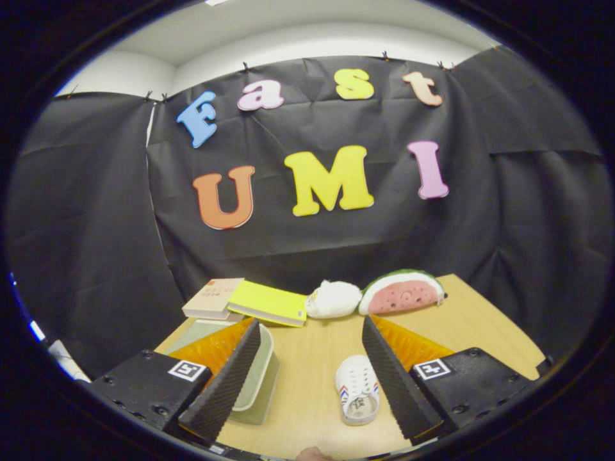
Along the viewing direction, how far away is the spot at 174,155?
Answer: 80.8 centimetres.
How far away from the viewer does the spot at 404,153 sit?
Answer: 73.9 centimetres.
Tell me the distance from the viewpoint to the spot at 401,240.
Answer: 80.9 centimetres.
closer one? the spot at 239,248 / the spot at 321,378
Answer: The spot at 321,378.
